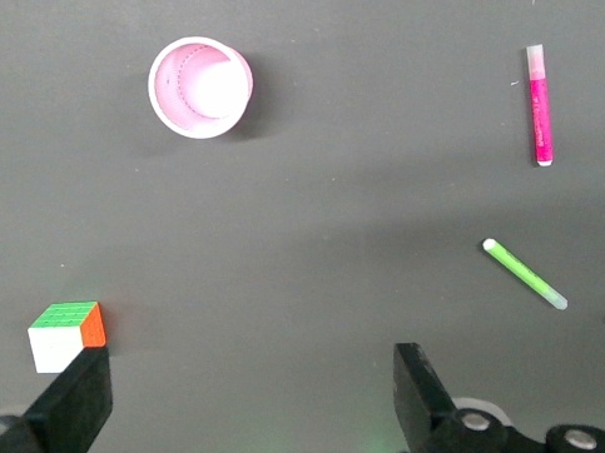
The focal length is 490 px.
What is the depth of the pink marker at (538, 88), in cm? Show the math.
Physical size ≈ 13.2 cm
Endpoints: (534, 45), (546, 166)
Apparent size = √((546 − 534)² + (166 − 45)²) = 122 px
Depth = focal length × physical size ÷ apparent size = 490 × 13.2 ÷ 122 = 53.0 cm
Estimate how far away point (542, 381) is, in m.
0.620
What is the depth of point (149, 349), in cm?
61.8
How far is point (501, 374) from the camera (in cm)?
61.9
